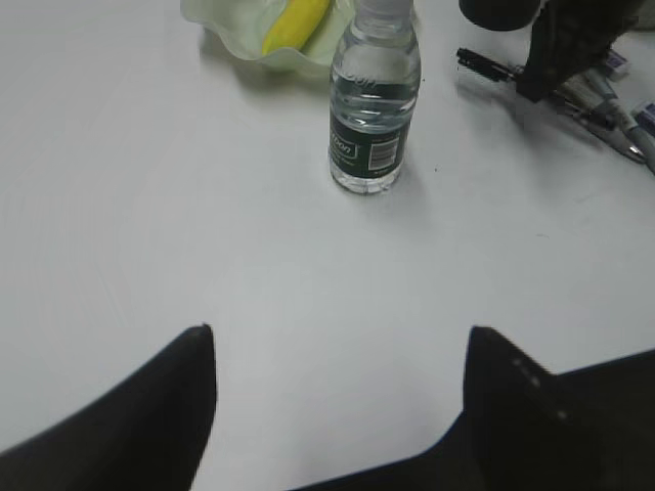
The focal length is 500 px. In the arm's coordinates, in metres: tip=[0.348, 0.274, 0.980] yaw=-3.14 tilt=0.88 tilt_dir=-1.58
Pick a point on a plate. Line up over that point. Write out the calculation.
Plate: at (230, 31)
Going straight down, the gripper lands at: (324, 458)
Error right in the image ~ -0.093 m
Error up in the image ~ 0.365 m
Image right, in the arm's axes = (cos(yaw), sin(yaw)) = (cos(-3.14), sin(-3.14)) = (-1.000, -0.002)
Image up, in the arm's axes = (-sin(yaw), cos(yaw)) = (0.002, -1.000)
Move = error right * image right + error up * image up = -0.093 * (-1.000, -0.002) + 0.365 * (0.002, -1.000) = (0.094, -0.365) m
Goal = tip + move = (0.348, 0.274) + (0.094, -0.365) = (0.442, -0.091) m
Length of the move = sqrt(0.094**2 + (-0.365)**2) = 0.377 m
Lined up already (within 0.02 m)? 0.377 >= 0.02, so no
